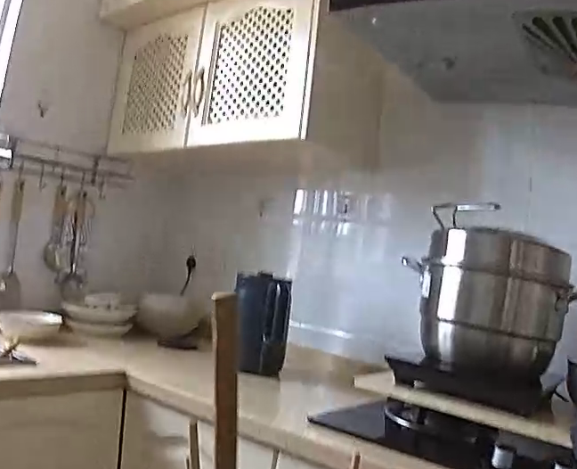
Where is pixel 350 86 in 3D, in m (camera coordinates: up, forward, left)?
(0.379, 1.361, -0.161)

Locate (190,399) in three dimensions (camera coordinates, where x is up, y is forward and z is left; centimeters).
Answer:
(-30.3, 96.5, 17.9)

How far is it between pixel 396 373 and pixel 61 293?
3.602 feet

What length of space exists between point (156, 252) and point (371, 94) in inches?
35.64

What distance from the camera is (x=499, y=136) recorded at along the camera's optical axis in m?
1.288

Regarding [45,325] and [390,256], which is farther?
[390,256]

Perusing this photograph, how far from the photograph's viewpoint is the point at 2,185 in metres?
1.412

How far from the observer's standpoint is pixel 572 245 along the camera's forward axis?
1151 mm

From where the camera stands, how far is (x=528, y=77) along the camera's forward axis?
1.133 m

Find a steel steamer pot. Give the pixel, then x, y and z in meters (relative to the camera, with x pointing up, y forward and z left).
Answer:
(494, 300), at (-0.096, 0.881, -0.350)

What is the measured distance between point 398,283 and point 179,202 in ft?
2.824

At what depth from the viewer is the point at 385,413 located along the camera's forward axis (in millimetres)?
1010

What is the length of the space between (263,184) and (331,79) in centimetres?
50.5

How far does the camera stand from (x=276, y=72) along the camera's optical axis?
4.277ft

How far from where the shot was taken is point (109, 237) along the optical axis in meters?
1.705

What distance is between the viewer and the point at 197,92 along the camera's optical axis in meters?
1.468

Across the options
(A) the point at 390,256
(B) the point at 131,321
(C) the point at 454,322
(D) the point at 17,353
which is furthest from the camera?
(B) the point at 131,321

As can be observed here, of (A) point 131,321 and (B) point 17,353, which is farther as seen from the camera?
(A) point 131,321
